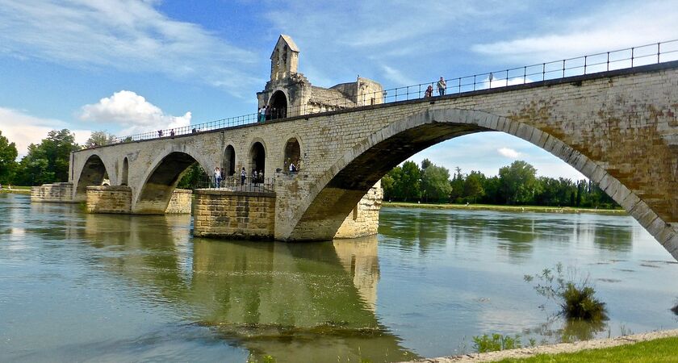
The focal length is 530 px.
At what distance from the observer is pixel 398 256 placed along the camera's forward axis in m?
20.4

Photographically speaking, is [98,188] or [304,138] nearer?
[304,138]

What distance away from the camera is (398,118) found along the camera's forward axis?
18.2 meters

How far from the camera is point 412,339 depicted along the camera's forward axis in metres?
9.52

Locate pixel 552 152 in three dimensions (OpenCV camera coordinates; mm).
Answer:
(5472, -755, 13633)

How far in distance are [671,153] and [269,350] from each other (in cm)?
921

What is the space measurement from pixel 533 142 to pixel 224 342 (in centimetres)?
959

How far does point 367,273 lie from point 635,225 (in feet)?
124

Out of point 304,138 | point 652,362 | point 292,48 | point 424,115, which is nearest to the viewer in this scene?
point 652,362

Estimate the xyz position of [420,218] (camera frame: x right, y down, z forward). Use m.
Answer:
(7.20, 3.26, 47.19)

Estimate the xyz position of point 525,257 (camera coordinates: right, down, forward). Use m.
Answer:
(7.33, 2.99, 20.88)

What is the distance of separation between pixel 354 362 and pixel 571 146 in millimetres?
8338

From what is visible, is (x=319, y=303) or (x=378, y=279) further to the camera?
(x=378, y=279)

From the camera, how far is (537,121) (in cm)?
1407

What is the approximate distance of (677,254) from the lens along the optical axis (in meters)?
10.9

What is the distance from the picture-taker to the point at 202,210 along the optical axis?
22.9 meters

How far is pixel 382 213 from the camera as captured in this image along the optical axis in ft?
176

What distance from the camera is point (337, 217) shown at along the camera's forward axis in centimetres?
2400

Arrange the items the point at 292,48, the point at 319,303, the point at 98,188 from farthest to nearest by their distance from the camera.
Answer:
the point at 98,188
the point at 292,48
the point at 319,303

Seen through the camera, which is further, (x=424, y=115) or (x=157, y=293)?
(x=424, y=115)

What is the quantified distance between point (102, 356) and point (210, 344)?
163 cm

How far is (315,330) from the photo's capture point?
9.79 m

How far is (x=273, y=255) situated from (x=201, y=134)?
600 inches
